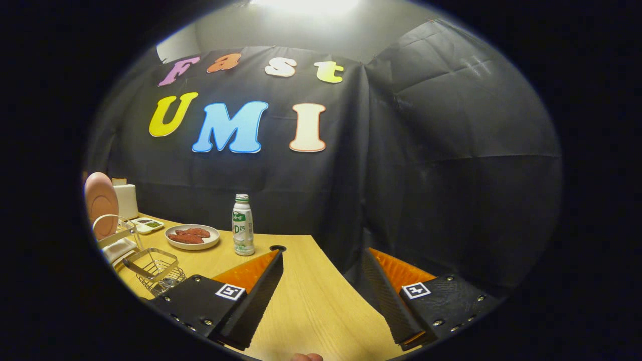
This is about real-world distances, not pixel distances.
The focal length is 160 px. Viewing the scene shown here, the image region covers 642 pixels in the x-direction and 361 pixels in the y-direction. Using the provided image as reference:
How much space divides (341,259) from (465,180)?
0.71 m

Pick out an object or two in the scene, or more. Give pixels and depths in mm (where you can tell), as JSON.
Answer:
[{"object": "wooden table", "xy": [306, 306], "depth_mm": 193}, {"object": "green cap", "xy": [242, 198], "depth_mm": 405}, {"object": "small wire basket", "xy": [153, 268]}, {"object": "pink plate", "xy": [100, 203]}, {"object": "white dish rack", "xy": [116, 240]}, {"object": "white box", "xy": [126, 199]}]

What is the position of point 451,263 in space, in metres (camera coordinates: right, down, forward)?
(0.391, 0.275, 0.343)

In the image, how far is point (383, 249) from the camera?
65.6 cm

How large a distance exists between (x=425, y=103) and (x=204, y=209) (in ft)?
3.45

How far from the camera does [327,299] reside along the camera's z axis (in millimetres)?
216

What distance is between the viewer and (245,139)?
25.65 inches

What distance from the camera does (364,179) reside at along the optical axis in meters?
0.82

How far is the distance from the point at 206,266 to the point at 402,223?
66.1 centimetres

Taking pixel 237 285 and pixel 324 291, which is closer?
pixel 237 285

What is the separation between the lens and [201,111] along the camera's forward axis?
0.57m

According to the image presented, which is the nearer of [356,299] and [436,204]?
[356,299]

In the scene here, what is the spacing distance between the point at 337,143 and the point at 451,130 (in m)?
0.53

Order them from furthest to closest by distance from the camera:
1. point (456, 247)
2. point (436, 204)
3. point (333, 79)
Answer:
point (333, 79), point (436, 204), point (456, 247)

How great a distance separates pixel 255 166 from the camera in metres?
0.67

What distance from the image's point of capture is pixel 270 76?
68.4cm

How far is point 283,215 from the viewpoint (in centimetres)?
69.6

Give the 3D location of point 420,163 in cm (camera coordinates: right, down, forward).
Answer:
(34.9, -10.0, 53.3)
